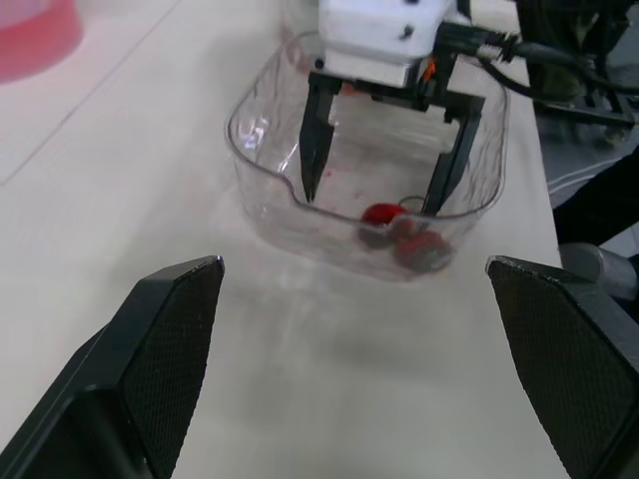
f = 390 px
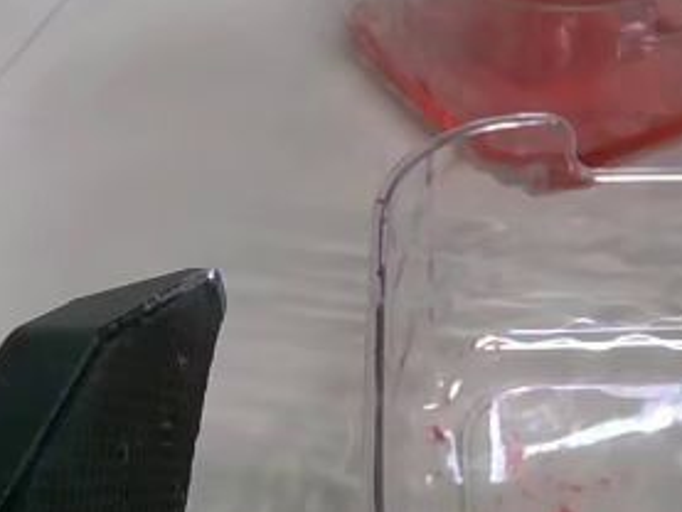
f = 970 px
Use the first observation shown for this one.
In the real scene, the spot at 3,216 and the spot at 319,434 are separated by 250 mm, point to point.
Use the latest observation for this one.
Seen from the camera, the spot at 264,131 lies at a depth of 364 mm.
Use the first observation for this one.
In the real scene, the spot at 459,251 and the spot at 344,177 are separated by 98 mm, point to point.
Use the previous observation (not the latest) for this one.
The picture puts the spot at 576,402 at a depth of 68 mm.
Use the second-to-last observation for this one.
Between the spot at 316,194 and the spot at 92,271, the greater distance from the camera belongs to the spot at 316,194.
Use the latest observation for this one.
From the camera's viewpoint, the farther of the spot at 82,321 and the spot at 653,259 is the spot at 653,259.
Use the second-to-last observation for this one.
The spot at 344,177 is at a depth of 294 mm.
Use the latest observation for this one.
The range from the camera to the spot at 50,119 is 382 mm.
